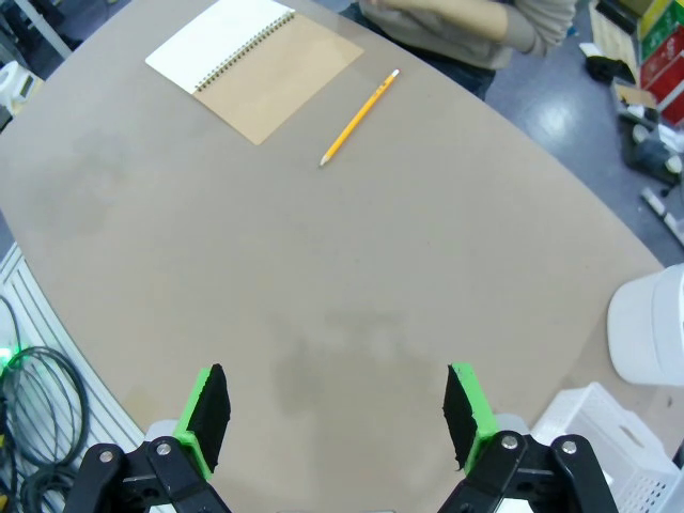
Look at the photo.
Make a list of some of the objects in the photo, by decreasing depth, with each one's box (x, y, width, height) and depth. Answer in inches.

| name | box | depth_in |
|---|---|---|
| spiral notebook | [145, 0, 217, 144] | 19.4 |
| yellow pencil | [320, 69, 80, 98] | 18.6 |
| white plastic basket | [532, 383, 148, 130] | 13.3 |
| white plastic container | [607, 264, 77, 122] | 12.6 |

